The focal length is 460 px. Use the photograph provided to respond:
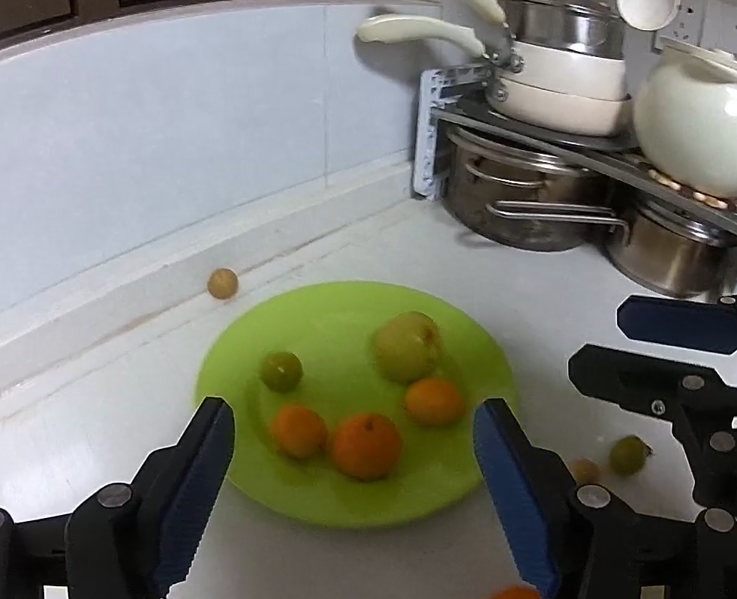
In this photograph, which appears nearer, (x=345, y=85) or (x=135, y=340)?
(x=135, y=340)

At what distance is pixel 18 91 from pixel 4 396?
0.788ft

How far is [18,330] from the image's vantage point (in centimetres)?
28.9

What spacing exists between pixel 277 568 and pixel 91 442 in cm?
16.0

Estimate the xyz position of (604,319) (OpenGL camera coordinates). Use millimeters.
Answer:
(223, -20, -397)

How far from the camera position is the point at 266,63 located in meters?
0.359

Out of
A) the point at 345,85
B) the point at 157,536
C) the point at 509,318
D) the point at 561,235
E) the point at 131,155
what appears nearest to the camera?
the point at 157,536

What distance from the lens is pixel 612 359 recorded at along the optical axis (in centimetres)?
13.5

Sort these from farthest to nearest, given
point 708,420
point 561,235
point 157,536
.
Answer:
point 561,235 → point 708,420 → point 157,536

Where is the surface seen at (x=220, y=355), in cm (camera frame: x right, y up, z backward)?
(-10.7, -4.1, -32.1)

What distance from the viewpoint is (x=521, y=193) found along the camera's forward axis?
1.434 feet

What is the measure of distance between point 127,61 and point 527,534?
14.16 inches

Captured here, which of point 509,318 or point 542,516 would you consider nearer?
point 542,516

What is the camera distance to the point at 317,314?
0.373m

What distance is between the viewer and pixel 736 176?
0.983 feet

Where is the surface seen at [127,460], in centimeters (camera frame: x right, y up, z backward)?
(-15.9, -10.8, -26.3)

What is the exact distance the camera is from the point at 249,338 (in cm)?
34.0

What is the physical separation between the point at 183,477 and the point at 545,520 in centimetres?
7.0

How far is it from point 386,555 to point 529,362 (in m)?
0.193

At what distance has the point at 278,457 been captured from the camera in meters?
0.265

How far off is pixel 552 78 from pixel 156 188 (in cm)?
38.2

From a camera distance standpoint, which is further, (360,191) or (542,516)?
(360,191)

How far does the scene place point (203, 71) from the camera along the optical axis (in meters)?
0.322
